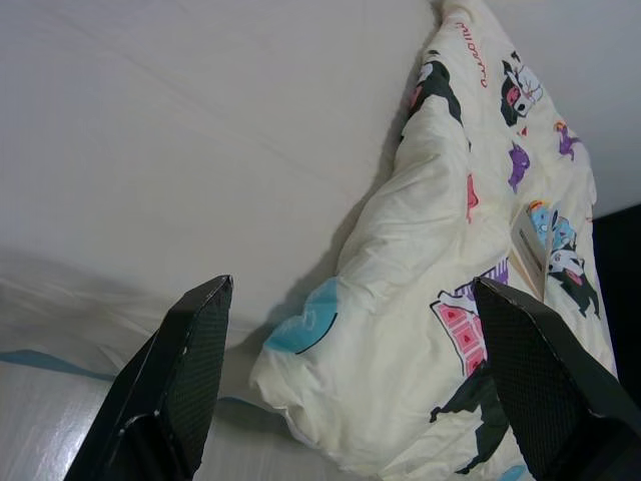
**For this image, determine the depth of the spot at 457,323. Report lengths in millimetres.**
434 millimeters.

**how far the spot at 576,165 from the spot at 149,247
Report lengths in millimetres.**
1043 millimeters.

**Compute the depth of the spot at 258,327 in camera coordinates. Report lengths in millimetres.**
350 millimeters.

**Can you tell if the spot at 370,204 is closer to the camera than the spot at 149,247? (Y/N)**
N.

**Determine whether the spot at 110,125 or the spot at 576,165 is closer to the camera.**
The spot at 110,125.

